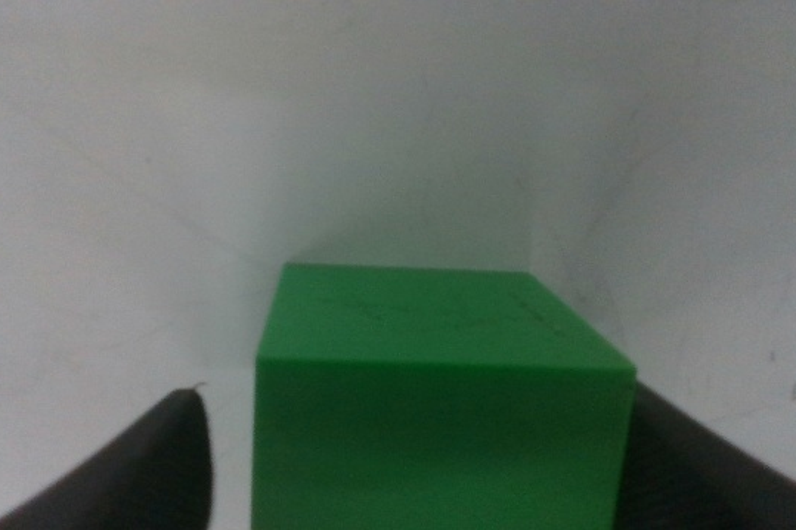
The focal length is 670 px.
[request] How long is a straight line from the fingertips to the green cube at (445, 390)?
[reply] roughly 2.6 centimetres
